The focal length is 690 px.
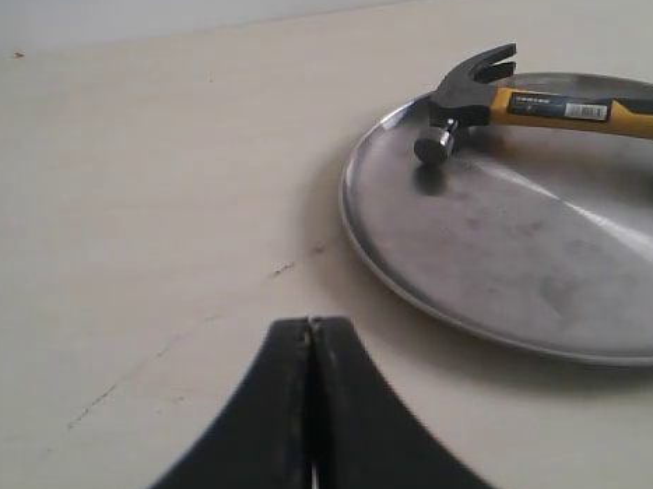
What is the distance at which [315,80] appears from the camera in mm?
554

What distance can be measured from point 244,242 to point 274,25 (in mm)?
322

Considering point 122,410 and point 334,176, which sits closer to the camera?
point 122,410

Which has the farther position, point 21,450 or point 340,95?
point 340,95

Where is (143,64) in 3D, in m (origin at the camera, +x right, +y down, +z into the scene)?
(-0.166, -0.163, 0.609)

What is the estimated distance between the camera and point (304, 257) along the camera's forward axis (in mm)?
388

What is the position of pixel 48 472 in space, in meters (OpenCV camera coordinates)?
(-0.118, 0.096, 0.299)

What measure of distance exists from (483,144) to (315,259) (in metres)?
0.148

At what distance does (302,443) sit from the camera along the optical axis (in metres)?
0.084

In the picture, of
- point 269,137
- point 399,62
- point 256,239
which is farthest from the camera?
point 399,62

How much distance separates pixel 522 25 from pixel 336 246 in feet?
1.061

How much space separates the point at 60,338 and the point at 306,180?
6.98 inches

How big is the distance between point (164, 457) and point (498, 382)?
14.8cm

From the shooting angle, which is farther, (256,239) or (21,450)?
(256,239)

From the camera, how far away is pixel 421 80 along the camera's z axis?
0.537 m

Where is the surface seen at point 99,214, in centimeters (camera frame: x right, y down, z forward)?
(-14.5, -1.9, 43.7)

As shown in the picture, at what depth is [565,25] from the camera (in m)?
0.586

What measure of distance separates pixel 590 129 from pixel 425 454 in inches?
15.36

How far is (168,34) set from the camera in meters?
0.656

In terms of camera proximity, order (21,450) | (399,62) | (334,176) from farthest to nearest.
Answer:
(399,62) → (334,176) → (21,450)

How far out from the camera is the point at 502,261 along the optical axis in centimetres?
36.9

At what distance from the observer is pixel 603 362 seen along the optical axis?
0.304 m

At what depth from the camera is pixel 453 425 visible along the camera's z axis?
300 millimetres
